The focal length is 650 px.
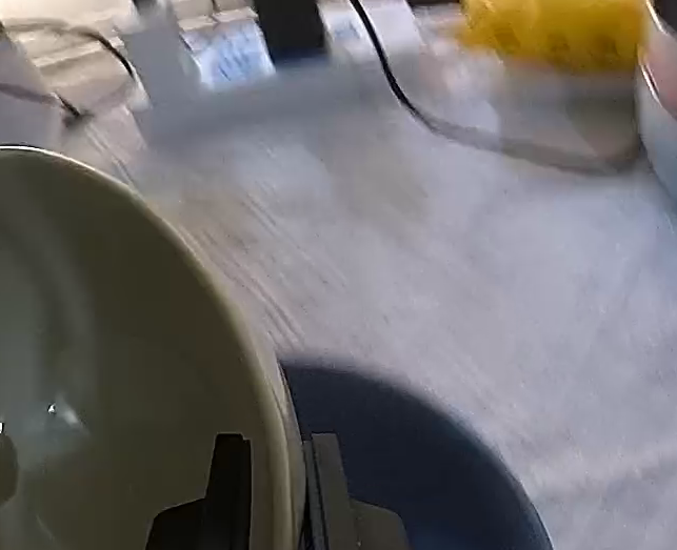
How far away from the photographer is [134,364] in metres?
0.139

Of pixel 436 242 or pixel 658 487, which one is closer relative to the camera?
pixel 658 487

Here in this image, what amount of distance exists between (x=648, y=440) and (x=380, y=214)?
6.56 inches

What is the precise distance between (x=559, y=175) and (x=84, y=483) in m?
0.265

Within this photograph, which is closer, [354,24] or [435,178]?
[435,178]

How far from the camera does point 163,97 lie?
0.373m

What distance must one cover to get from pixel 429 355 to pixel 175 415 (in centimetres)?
15.0

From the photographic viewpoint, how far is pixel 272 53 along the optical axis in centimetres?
36.9

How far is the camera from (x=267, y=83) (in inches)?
14.68

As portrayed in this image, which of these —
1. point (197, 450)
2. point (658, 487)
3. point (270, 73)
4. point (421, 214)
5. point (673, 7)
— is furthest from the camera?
point (270, 73)

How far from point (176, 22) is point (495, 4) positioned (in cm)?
18.2

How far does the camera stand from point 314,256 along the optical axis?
1.022 ft

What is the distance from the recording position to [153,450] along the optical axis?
138mm

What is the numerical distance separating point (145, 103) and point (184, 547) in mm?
339

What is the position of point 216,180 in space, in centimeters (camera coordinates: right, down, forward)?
(-6.8, -5.3, 35.6)

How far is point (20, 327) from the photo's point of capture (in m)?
0.141

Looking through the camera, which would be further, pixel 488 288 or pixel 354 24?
pixel 354 24

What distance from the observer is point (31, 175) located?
115 millimetres

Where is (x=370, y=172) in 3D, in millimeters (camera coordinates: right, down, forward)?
(17, -54, 340)

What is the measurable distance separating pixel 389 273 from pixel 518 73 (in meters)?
0.144

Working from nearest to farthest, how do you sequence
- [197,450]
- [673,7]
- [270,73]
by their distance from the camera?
[197,450], [673,7], [270,73]

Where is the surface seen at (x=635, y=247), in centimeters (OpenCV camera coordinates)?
(13.8, -1.3, 27.9)

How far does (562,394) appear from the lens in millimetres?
243
